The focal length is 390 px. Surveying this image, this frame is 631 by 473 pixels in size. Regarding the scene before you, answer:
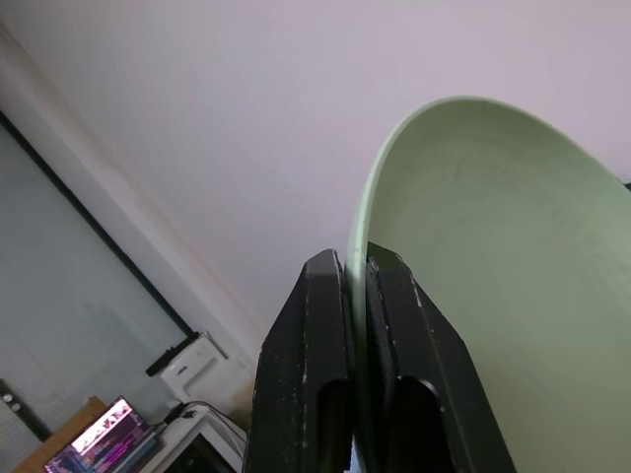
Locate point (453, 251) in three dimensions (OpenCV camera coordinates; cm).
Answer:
(5.2, 0.6, 14.4)

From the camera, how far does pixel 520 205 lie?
0.563 ft

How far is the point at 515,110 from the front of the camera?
153mm

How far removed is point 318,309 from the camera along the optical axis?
0.070 meters

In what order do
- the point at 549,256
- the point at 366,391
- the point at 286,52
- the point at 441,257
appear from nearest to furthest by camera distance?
the point at 366,391, the point at 441,257, the point at 549,256, the point at 286,52

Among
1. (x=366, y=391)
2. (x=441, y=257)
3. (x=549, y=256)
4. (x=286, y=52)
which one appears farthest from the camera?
(x=286, y=52)

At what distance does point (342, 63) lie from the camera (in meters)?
0.773

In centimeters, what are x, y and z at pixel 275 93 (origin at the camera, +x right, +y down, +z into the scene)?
(-8.0, -32.3, 87.1)

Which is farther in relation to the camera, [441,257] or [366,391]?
[441,257]

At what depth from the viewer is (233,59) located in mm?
878

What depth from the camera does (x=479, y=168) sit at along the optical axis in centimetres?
15.6

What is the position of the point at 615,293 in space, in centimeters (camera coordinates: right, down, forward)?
(14.2, 2.6, 18.0)

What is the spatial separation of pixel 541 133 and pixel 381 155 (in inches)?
4.22

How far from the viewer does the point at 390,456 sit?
0.065 meters

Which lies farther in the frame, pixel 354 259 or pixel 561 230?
pixel 561 230

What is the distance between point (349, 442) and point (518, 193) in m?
0.146

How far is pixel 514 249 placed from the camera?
166mm

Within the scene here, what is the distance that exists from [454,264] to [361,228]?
0.069 metres

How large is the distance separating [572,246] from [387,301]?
0.514 ft

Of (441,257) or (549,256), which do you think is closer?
(441,257)

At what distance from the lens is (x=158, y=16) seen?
36.51 inches

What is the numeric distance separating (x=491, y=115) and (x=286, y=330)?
12.7 cm

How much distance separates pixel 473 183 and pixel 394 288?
10.1 cm
